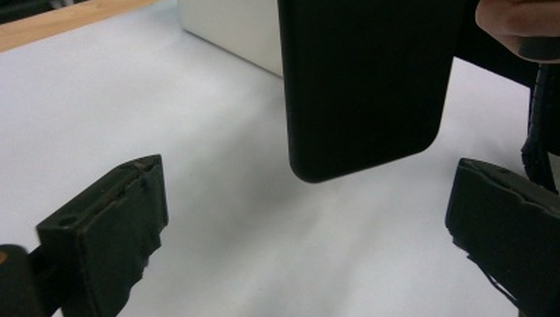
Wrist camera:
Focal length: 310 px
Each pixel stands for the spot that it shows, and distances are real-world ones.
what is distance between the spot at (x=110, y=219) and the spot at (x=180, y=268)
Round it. Just about 14 cm.
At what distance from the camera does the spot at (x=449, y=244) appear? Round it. Roughly 23 cm.
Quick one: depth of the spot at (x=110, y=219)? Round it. It's about 6 cm away.
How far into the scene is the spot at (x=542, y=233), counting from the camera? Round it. Close to 6 cm.
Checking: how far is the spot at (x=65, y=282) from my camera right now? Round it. Depth: 6 cm.
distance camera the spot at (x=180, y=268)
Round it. Its depth is about 19 cm.
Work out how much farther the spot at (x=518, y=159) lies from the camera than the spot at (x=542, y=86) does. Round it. Estimated 9 cm.
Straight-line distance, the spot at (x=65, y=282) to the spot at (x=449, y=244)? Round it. That's roughly 25 cm.
